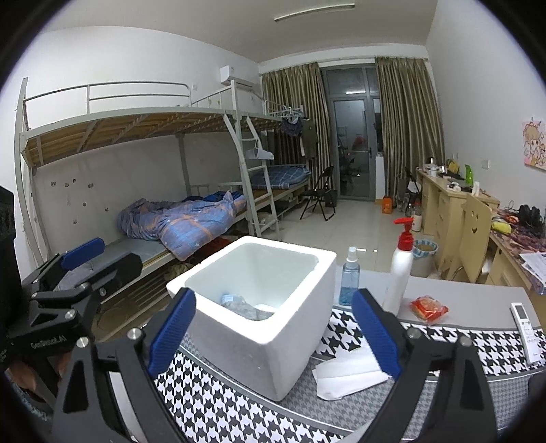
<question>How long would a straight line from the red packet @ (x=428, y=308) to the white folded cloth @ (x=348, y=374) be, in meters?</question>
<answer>0.210</answer>
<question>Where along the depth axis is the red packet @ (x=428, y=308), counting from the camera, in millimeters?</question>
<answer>305</answer>
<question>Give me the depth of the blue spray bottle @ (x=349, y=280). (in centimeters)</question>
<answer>38.1</answer>
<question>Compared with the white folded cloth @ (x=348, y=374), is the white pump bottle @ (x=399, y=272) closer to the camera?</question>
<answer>No.</answer>
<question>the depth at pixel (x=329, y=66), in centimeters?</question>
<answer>291.7</answer>
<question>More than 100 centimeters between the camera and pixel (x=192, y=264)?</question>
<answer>Yes.</answer>
